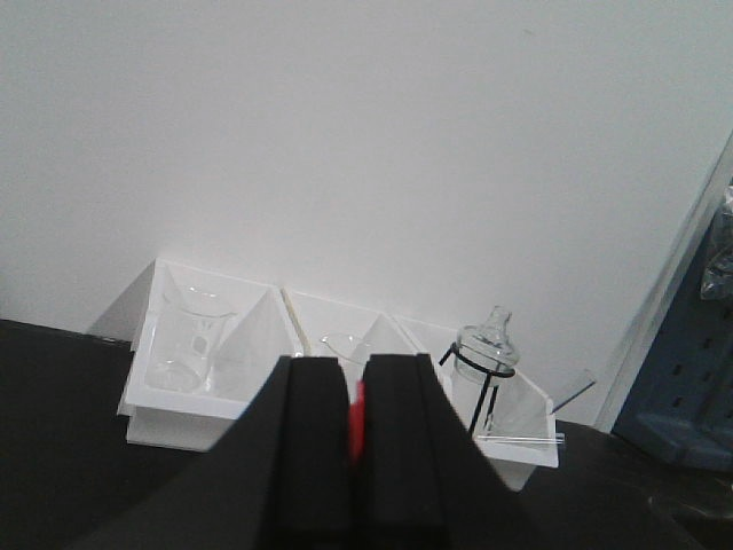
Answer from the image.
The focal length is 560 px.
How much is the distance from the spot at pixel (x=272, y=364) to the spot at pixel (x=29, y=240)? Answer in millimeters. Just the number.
308
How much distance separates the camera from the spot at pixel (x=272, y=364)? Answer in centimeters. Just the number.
59.5
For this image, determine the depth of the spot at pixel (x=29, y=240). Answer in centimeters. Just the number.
63.5
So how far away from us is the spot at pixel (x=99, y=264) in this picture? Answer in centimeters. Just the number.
66.4
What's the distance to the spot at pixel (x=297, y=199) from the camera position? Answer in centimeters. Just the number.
71.1
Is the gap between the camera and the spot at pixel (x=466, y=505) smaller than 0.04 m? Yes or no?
no
